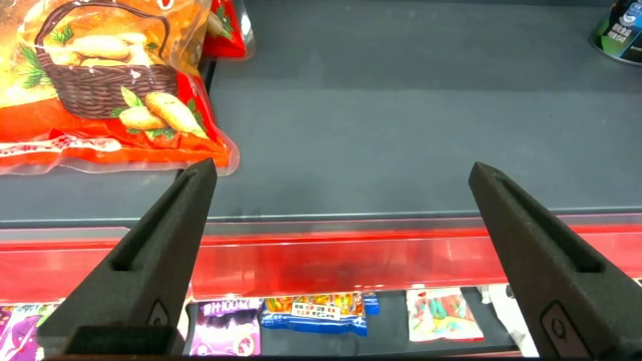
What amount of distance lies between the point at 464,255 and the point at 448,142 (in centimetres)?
8.3

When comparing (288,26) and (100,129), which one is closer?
(100,129)

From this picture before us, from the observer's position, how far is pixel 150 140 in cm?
18.8

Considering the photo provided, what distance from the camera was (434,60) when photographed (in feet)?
0.985

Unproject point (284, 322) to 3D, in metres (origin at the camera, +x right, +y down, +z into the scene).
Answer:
(-0.054, 0.206, 0.491)

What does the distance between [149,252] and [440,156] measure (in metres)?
0.192

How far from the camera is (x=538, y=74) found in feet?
0.968

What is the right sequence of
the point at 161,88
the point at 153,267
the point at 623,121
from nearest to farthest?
the point at 153,267, the point at 161,88, the point at 623,121

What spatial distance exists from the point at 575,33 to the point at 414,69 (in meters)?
0.209

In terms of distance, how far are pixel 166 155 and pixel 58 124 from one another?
0.055m

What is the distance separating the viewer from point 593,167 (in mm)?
225

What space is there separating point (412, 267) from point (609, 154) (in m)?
0.175

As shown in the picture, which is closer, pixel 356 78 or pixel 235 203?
pixel 235 203

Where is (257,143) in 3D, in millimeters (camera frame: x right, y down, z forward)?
(-42, -27, 219)

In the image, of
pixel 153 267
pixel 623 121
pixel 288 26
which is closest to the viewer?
pixel 153 267

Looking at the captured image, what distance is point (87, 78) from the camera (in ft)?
0.545

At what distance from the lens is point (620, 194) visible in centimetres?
21.2

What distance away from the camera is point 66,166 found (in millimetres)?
194

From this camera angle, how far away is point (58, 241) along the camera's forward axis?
0.169 metres

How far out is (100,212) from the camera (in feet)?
0.581

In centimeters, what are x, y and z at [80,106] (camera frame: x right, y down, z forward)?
(-12.6, -4.1, 17.1)

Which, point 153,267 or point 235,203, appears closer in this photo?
point 153,267

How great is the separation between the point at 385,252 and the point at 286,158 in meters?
0.085
